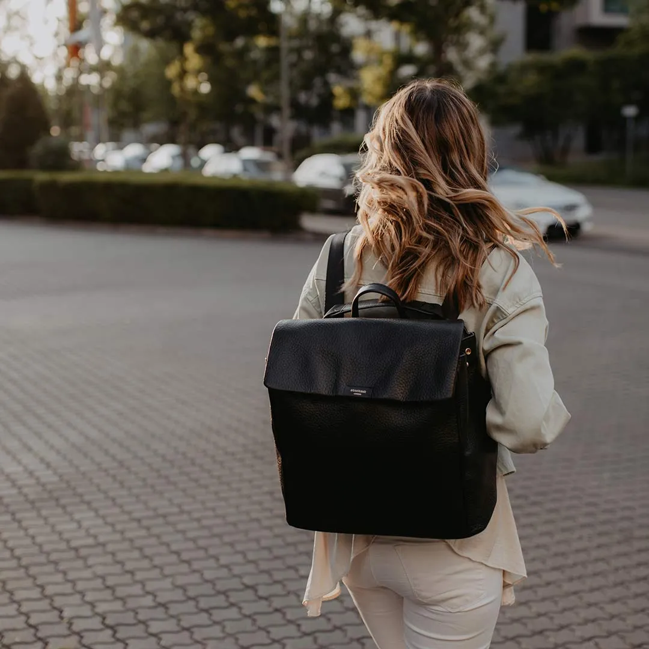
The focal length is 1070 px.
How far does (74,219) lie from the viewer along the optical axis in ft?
81.6

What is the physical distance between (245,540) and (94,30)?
87.2 ft

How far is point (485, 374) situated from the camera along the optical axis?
209 centimetres

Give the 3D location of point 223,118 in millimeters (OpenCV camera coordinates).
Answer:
(-5476, -11230, 58250)

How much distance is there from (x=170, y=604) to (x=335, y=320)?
8.09 ft

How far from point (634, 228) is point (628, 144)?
2285 centimetres

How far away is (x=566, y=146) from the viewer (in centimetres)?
4597

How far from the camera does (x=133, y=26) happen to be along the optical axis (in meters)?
31.6

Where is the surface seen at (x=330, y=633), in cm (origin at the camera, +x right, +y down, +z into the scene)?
(2, 113, 391)

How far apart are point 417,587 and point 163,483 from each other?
148 inches

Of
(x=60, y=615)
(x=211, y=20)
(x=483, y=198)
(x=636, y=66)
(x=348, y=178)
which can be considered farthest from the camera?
(x=636, y=66)

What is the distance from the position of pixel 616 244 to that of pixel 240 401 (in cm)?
1318

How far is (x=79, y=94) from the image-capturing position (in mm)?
52094

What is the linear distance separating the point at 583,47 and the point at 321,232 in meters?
38.9

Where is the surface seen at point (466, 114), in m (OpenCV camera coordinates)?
(0.27, -0.41, 2.07)

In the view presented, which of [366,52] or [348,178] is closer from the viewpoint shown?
[348,178]

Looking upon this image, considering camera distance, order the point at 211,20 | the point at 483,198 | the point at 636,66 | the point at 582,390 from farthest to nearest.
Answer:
the point at 636,66, the point at 211,20, the point at 582,390, the point at 483,198

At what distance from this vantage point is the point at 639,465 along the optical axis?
6078 millimetres

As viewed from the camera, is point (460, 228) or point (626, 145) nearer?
point (460, 228)

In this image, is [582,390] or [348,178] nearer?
[582,390]

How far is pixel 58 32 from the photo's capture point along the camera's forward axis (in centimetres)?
4475

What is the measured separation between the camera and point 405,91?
2113mm

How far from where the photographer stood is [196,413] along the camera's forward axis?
7207 mm
